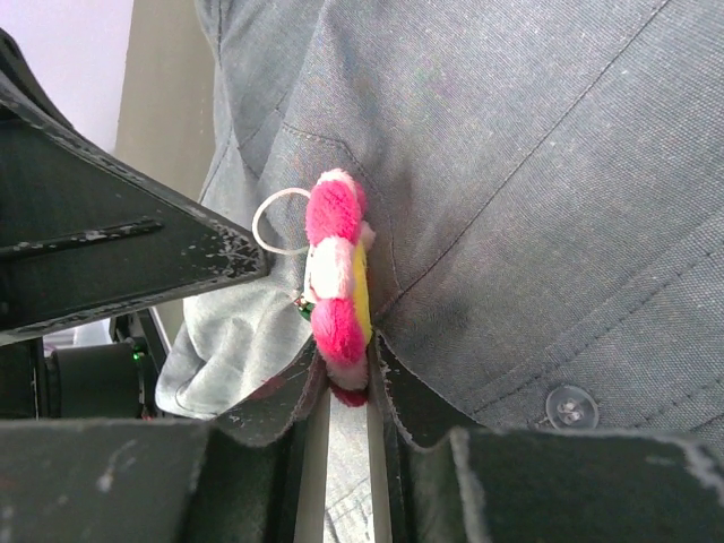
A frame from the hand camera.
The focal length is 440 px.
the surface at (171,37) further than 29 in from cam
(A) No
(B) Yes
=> (A)
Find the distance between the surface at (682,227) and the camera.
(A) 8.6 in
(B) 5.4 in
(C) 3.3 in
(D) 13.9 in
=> (C)
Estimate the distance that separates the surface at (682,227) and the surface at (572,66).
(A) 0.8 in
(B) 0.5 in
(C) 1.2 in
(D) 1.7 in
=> (D)
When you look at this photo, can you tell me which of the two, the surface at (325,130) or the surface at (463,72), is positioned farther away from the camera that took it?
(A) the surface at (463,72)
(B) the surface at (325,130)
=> (B)
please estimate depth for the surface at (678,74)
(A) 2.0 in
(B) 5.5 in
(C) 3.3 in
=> (C)
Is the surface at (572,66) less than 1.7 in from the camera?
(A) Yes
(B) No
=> (B)
